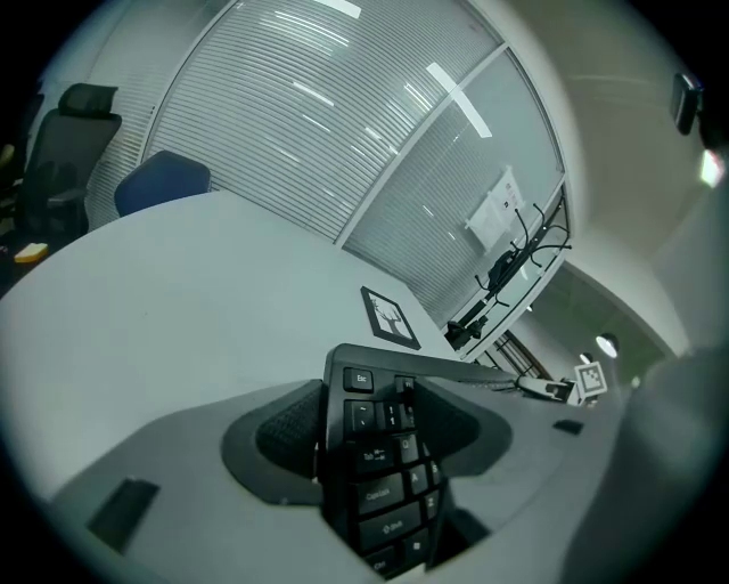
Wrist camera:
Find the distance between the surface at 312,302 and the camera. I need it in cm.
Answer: 33.3 cm
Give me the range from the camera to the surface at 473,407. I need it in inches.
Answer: 2.4 in
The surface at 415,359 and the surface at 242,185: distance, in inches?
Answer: 33.0 in
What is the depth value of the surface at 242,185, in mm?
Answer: 537 mm
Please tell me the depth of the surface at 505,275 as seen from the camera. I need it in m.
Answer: 0.792 m
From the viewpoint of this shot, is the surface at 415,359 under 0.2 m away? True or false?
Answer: True
